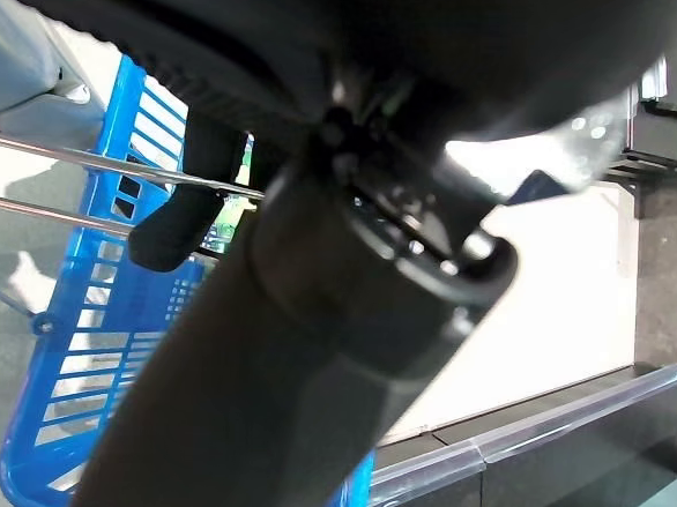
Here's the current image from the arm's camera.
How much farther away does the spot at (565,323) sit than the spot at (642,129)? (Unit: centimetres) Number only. 11.6
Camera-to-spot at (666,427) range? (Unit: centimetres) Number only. 82.6
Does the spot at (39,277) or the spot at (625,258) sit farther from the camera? spot at (625,258)
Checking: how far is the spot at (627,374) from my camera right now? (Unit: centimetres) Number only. 94.1
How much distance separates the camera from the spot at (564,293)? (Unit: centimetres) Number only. 86.7
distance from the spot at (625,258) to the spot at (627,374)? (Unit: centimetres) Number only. 33.3
